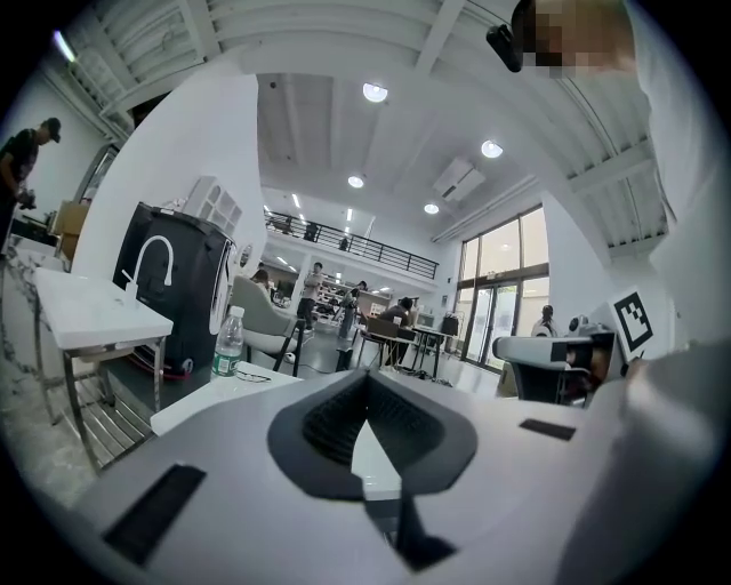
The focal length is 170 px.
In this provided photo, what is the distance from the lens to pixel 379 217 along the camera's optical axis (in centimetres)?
645.4

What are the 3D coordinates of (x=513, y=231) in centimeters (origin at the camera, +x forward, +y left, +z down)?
(406.3, -440.0, -176.0)

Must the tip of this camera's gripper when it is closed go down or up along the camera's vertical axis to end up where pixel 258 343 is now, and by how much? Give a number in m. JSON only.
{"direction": "down", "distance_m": 0.251}

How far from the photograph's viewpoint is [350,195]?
5745 mm

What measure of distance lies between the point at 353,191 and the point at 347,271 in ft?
9.522

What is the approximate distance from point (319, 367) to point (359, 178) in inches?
215.20

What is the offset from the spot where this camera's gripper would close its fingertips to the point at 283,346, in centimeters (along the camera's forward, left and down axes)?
(79.3, 47.4, 26.9)

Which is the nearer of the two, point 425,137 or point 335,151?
point 425,137

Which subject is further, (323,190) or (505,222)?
(323,190)

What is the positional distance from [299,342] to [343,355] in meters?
0.650

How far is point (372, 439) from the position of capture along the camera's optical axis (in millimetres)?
354

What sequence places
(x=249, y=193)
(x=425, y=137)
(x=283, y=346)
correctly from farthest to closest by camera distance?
(x=425, y=137), (x=249, y=193), (x=283, y=346)

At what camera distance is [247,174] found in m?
2.267

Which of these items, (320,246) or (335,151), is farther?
(320,246)

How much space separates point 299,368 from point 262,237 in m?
3.506

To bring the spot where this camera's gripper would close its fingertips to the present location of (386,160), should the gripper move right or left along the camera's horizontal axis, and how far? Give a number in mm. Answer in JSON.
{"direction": "right", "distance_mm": 614}

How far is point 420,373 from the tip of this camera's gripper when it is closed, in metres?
2.414

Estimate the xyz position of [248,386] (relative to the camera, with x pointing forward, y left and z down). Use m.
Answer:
(0.394, 0.330, 0.273)

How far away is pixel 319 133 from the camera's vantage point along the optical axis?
3.736 metres

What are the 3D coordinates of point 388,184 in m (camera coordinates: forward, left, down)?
(5.213, -0.776, -3.545)

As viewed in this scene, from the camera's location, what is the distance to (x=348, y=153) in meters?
4.374

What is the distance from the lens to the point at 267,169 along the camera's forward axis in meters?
4.847

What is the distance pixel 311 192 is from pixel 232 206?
4.063 metres

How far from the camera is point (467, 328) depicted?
4.971 metres

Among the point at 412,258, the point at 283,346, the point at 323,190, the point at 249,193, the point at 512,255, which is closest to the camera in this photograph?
the point at 283,346

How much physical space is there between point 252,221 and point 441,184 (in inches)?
206.91

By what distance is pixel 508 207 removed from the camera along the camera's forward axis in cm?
397.0
